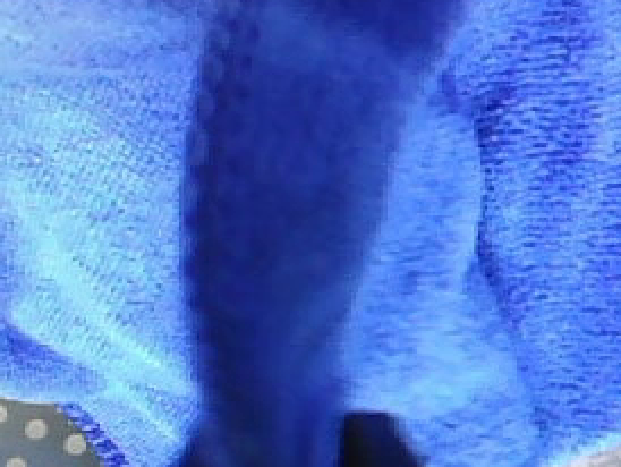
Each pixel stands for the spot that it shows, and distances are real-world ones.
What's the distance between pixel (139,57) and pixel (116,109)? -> 0.6 inches
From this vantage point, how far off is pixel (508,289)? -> 6.7 inches
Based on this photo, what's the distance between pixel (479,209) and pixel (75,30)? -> 2.5 inches
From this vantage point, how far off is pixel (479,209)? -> 6.3 inches
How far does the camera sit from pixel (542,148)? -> 6.3 inches
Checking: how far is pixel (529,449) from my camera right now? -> 7.0 inches
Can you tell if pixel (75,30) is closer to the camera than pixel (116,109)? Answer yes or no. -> yes
